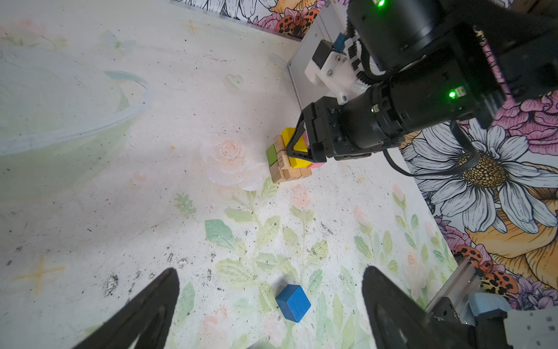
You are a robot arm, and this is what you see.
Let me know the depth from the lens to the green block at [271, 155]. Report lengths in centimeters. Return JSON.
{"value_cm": 35.6}
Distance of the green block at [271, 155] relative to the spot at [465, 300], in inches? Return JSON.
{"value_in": 23.7}
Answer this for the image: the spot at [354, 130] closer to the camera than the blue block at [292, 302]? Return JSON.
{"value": true}
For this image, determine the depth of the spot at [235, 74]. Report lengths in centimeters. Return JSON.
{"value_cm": 41.1}
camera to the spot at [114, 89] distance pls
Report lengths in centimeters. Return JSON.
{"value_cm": 28.4}
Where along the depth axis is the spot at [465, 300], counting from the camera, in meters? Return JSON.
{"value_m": 0.489}
